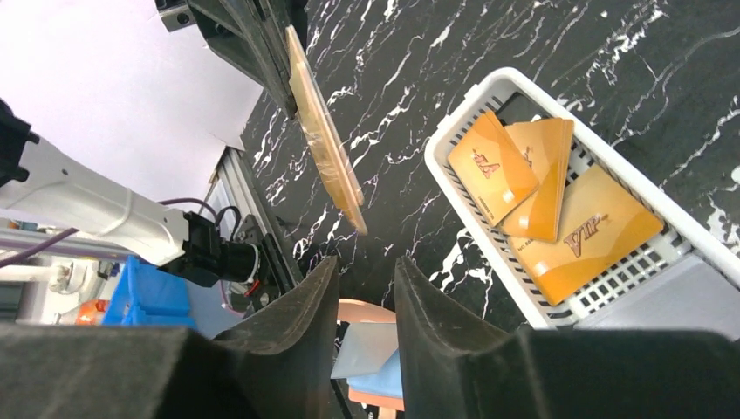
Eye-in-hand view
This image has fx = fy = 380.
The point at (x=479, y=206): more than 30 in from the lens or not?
No.
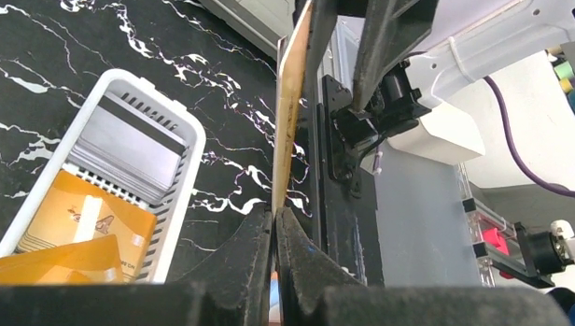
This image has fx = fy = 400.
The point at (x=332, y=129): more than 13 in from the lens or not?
Yes.
